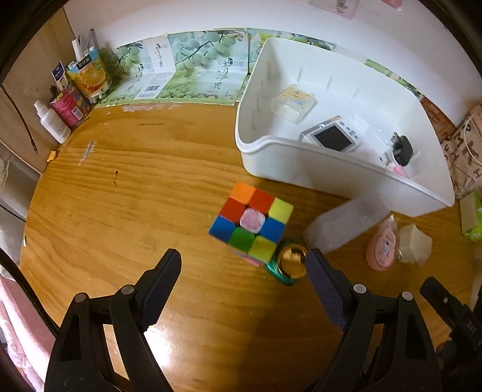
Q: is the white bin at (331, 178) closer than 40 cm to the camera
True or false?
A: true
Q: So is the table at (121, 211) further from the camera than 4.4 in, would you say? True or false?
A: true
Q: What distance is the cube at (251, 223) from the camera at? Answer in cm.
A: About 14.5 cm.
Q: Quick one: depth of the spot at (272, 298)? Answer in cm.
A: About 17.2 cm from the camera.
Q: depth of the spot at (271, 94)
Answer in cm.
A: Looks like 27.0 cm.
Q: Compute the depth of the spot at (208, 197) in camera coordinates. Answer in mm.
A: The camera is 211 mm from the spot at (208, 197).
